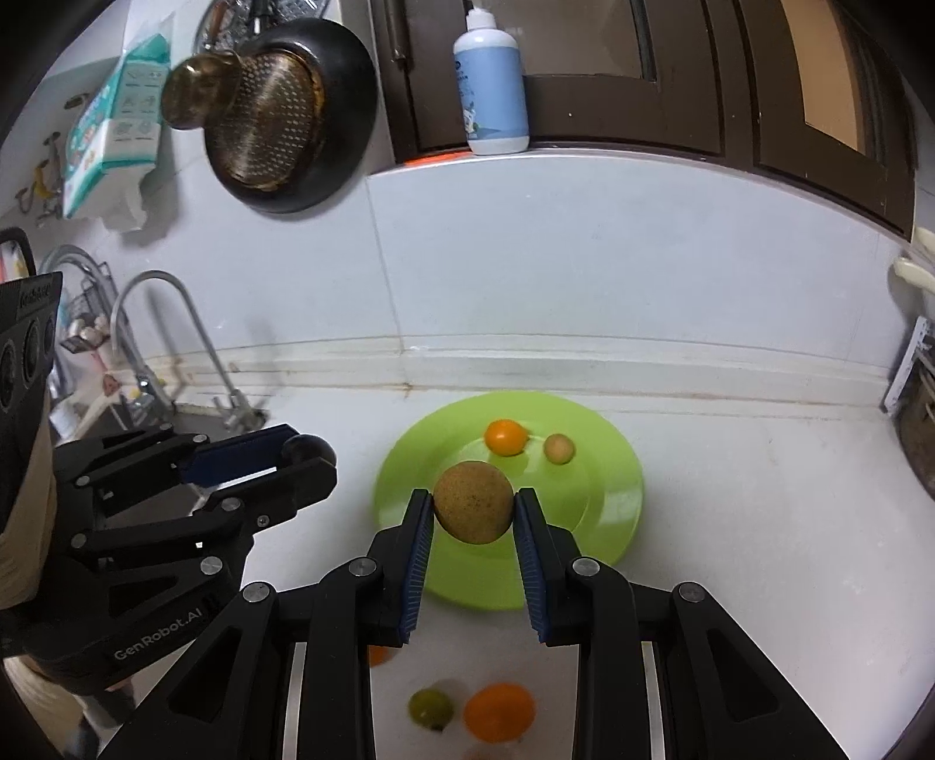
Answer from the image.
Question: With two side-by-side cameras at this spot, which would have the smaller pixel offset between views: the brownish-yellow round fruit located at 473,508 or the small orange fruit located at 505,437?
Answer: The small orange fruit.

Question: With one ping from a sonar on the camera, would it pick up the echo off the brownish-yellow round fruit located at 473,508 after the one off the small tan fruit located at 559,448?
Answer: No.

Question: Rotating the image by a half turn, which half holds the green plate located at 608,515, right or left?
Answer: Left.

